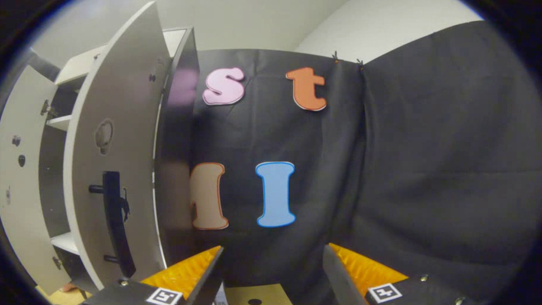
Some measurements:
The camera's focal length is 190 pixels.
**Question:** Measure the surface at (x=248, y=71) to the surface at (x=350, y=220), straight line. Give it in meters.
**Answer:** I get 0.989 meters.

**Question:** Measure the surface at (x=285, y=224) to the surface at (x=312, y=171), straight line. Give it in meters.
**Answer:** I get 0.299 meters.

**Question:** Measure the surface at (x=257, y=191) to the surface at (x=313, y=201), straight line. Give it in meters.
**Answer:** I get 0.253 meters.

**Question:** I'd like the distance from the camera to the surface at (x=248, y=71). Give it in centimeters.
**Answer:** Looks like 87.1 centimeters.

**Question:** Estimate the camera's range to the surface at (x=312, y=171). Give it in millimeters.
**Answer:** Its depth is about 823 millimeters.

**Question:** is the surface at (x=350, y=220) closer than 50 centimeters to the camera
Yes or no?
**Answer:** no

